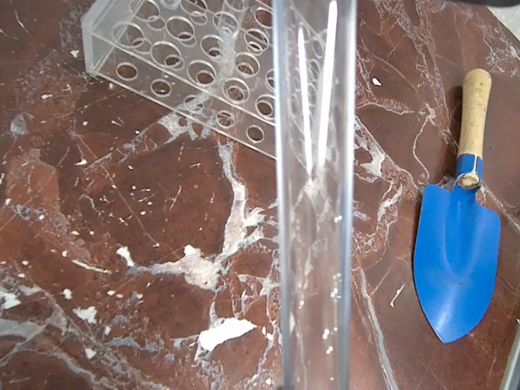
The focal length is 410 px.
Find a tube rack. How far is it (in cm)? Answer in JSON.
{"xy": [191, 44], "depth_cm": 25.4}
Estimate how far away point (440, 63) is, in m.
0.359
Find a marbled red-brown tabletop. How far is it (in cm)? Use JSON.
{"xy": [51, 267], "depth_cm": 18.2}
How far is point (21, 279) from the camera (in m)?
0.176
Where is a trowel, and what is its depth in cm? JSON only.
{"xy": [458, 260], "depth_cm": 27.2}
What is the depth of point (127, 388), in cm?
17.7
